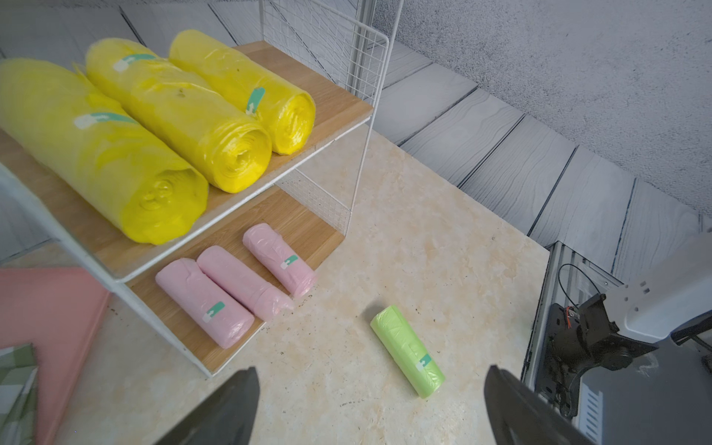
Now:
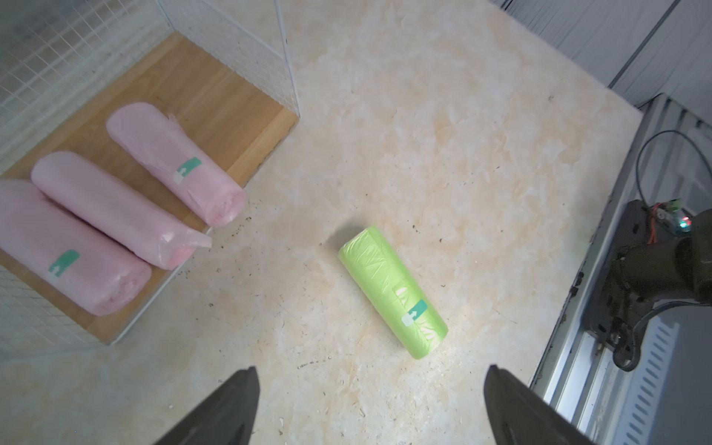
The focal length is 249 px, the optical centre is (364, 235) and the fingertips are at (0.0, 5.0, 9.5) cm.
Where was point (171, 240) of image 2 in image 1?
[278, 301]
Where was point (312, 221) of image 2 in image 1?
[351, 301]
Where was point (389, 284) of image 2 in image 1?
[406, 342]
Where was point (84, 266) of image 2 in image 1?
[224, 313]
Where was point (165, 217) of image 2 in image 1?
[275, 287]
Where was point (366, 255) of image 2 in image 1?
[391, 322]
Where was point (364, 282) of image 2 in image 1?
[388, 341]
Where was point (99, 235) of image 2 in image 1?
[230, 297]
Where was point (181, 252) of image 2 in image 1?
[275, 311]
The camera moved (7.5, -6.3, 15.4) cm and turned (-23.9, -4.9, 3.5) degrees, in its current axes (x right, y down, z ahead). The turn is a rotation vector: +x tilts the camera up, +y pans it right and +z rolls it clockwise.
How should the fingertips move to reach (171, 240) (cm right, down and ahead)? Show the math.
Same point in image 1: (278, 301)
Lens distortion: small
With the camera's turn undone = (278, 301) rotated by (23.9, 4.9, -3.5) degrees = (304, 199)
Disparity in x = 304 - 171 = 133 px
Pixels from centre = 304 - 364 = -60 px
Depth = (focal length · move right - pixels from centre · move ahead) / disparity = (249 · 7.5 - (-60) · 15.4) / 133 = (1867.5 - (-924)) / 133 = 2791.5 / 133 = 21.0 cm
Right of the camera = (x - centre x) · depth / focal length = (171 - 364) · 21.0 / 249 = -16.3 cm
Down from the camera = (y - centre y) · depth / focal length = (240 - 235) · 21.0 / 249 = 0.4 cm
From the fingertips = (right, down, depth) - fingertips = (-16.3, 0.4, 21.0) - (0.0, 5.0, 9.5) = (-16.3, -4.6, 11.5) cm
Is that point where the fingertips would close? no
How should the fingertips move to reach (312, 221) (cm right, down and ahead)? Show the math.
Same point in image 1: (351, 301)
Lens distortion: small
With the camera's turn undone = (351, 301) rotated by (23.9, 4.9, -3.5) degrees = (373, 195)
Disparity in x = 373 - 312 = 61 px
Pixels from centre = 373 - 364 = 9 px
Depth = (focal length · move right - pixels from centre · move ahead) / disparity = (249 · 7.5 - 9 · 15.4) / 61 = (1867.5 - 138.6) / 61 = 1728.9 / 61 = 28.3 cm
Right of the camera = (x - centre x) · depth / focal length = (312 - 364) · 28.3 / 249 = -5.9 cm
Down from the camera = (y - centre y) · depth / focal length = (221 - 235) · 28.3 / 249 = -1.6 cm
From the fingertips = (right, down, depth) - fingertips = (-5.9, -1.6, 28.3) - (0.0, 5.0, 9.5) = (-5.9, -6.6, 18.8) cm
Is that point where the fingertips would close? no
